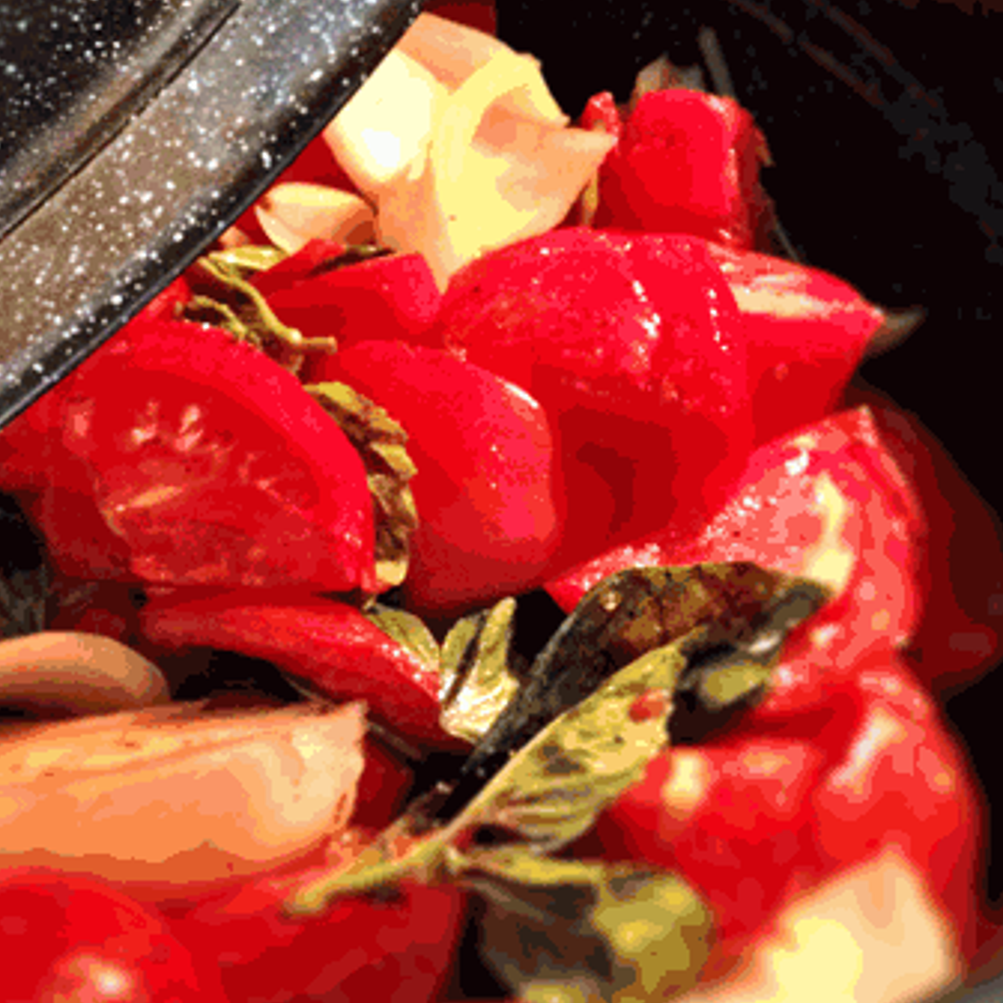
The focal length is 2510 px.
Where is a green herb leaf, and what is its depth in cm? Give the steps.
Pixel: (613, 646)
Edges: (428, 801), (750, 562)
Span in the image = √((750 − 428)² + (801 − 562)²) = 401 px
Real span ≈ 7.0 cm
Distance from the camera = focal length × real span ÷ span in the image = 2510 × 7.0 ÷ 401 = 43.8 cm
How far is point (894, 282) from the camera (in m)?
0.489
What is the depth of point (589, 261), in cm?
46.7
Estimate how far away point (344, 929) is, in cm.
37.0
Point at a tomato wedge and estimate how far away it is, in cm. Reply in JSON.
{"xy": [70, 980], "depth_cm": 34.1}
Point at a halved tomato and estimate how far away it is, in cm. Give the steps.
Pixel: (219, 467)
Edges: (97, 377), (371, 577)
Span in the image = √((371 − 97)² + (577 − 377)²) = 339 px
Real span ≈ 5.9 cm
Distance from the camera = focal length × real span ÷ span in the image = 2510 × 5.9 ÷ 339 = 43.7 cm
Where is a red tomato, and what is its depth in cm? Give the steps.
Pixel: (810, 804)
Edges: (598, 843), (971, 777)
Span in the image = √((971 − 598)² + (843 − 777)²) = 379 px
Real span ≈ 5.7 cm
Distance from the camera = focal length × real span ÷ span in the image = 2510 × 5.7 ÷ 379 = 37.7 cm
